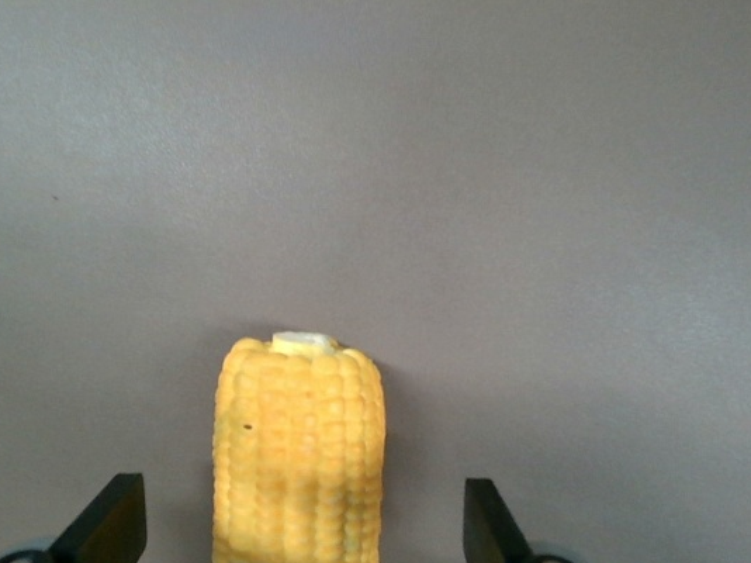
How much higher or lower than the tool line is the corn at pixel column 300, row 475, as seen by the wrist camera?
=> Up 1.5 centimetres.
how far away is the corn at pixel column 300, row 475 from the camera in this shot
=> 14.0 centimetres.
